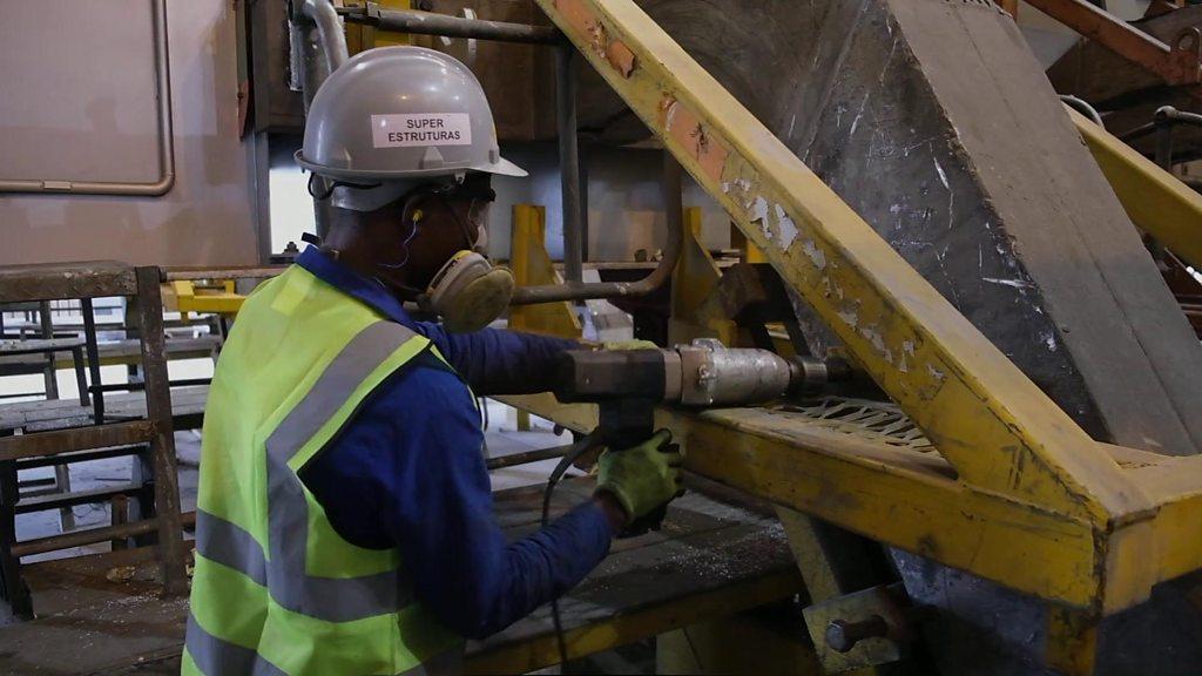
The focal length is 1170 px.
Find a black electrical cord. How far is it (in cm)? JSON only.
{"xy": [547, 494], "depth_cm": 179.3}
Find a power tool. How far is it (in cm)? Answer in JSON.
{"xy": [679, 386], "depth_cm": 168.5}
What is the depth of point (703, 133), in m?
1.661
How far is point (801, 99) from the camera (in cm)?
192.1
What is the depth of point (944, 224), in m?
1.674
